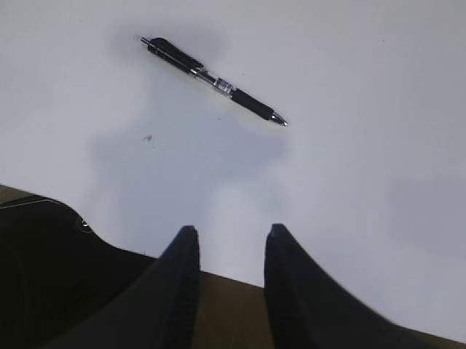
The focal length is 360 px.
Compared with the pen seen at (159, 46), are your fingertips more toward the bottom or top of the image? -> bottom
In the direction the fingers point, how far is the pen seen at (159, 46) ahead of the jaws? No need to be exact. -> 9 inches
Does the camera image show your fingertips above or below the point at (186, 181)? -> below
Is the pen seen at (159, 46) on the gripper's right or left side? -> left
